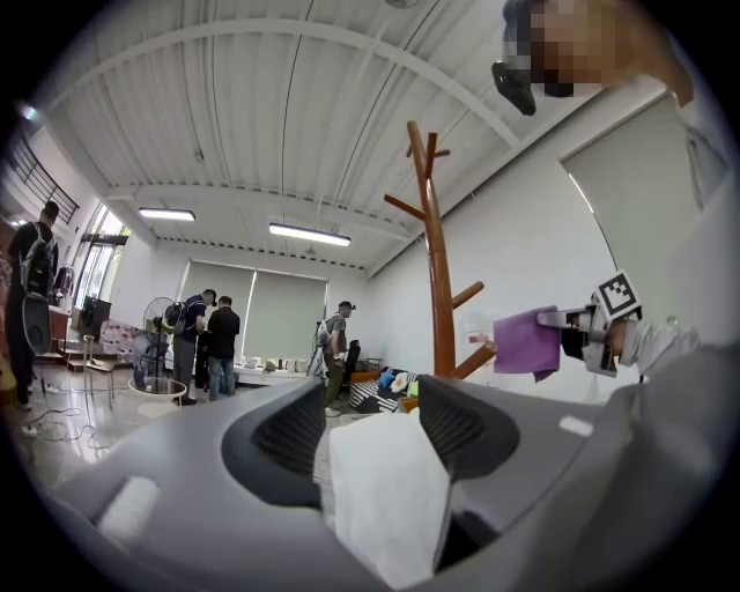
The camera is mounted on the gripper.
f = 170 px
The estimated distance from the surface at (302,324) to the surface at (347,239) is 2.26 m.
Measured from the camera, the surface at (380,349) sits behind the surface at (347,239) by 0.94 m.
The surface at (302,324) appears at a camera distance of 3.67 m.
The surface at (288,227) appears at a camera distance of 2.11 m.
